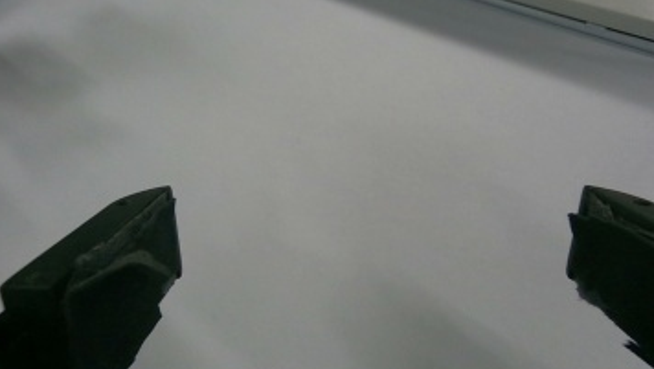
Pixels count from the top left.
**Along the viewing direction, how far away is pixel [443, 333]?
[1] 13.4 cm
[2] 28.5 cm**
[1] 13.4 cm

**Tell me how far it is between pixel [395, 37] and pixel [443, 333].
[1] 4.2 cm
[2] 16.9 cm
[3] 6.6 cm
[4] 10.6 cm**
[2] 16.9 cm

**what's the gap in depth from pixel [454, 329] to pixel [636, 90]
[1] 5.1 cm
[2] 1.2 cm
[3] 2.5 cm**
[1] 5.1 cm

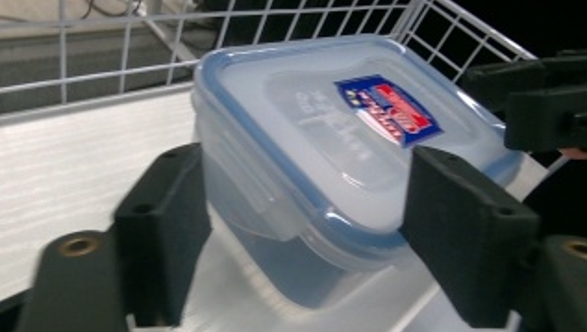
**Along the viewing direction, how far away is pixel [315, 180]?
[1] 10.4 cm
[2] 19.4 cm**
[1] 10.4 cm

**Tell me how far it is between pixel [441, 178] and pixel [315, 180].
[1] 3.1 cm
[2] 4.4 cm**
[1] 3.1 cm

**what's the gap in depth from pixel [276, 154] to pixel [39, 166]
[1] 49.0 cm
[2] 88.4 cm
[3] 27.2 cm
[4] 159.4 cm**
[3] 27.2 cm

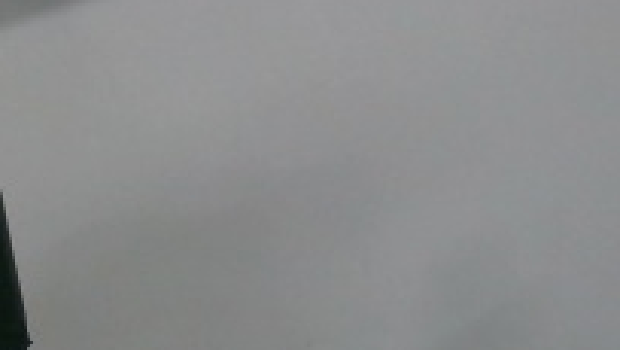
**Along the viewing direction, how far away is pixel [551, 47]?
[1] 22.3 cm
[2] 45.7 cm**
[1] 22.3 cm

**Tell me how far it is between pixel [512, 211] and pixel [174, 333].
[1] 45.0 cm
[2] 9.3 cm
[3] 20.5 cm**
[2] 9.3 cm

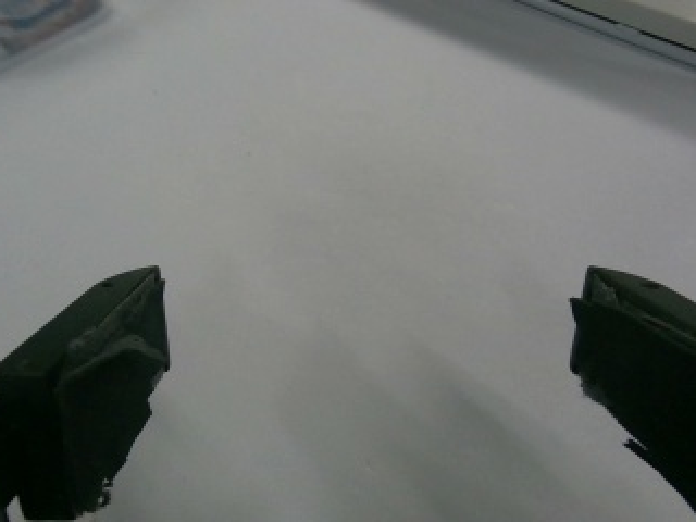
**Along the viewing direction, how far away is pixel [125, 442]?
[1] 3.2 cm
[2] 7.4 cm
[3] 4.9 cm
[4] 2.1 cm**
[2] 7.4 cm

**Tell me how far it is between pixel [94, 209] and pixel [481, 190].
[1] 20.9 cm
[2] 13.8 cm**
[2] 13.8 cm

